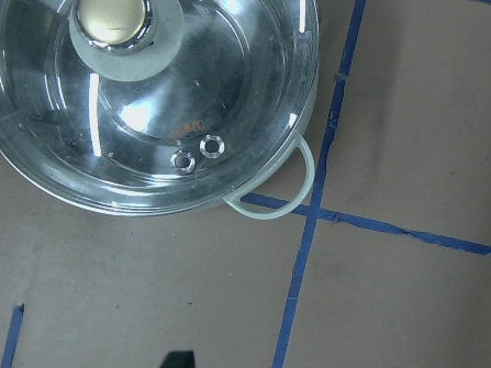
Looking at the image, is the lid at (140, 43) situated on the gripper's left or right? Left
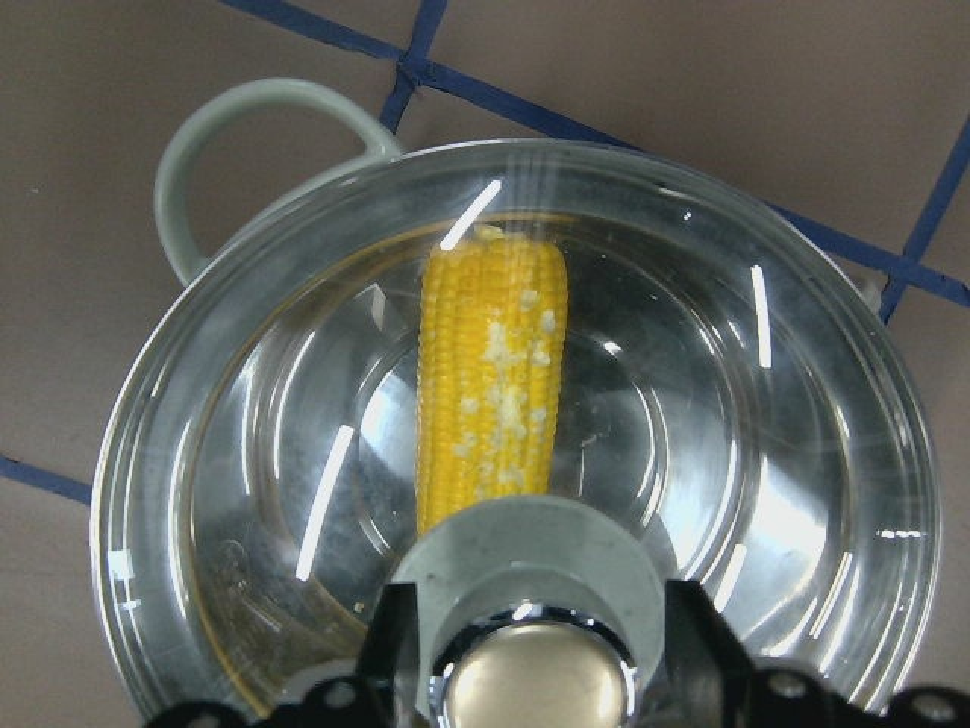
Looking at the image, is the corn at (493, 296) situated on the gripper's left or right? Left
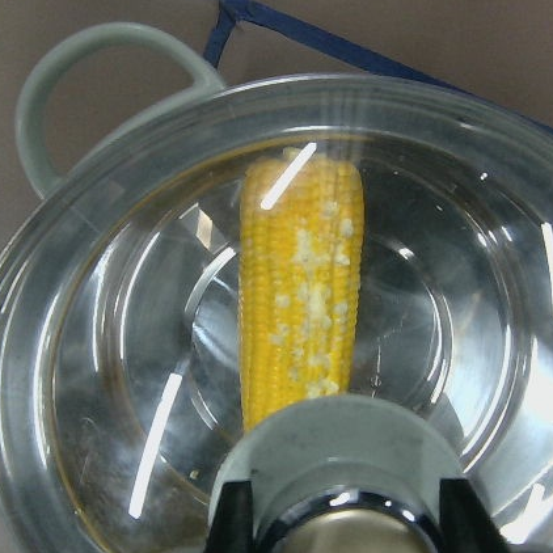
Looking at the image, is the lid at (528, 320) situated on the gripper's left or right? Right
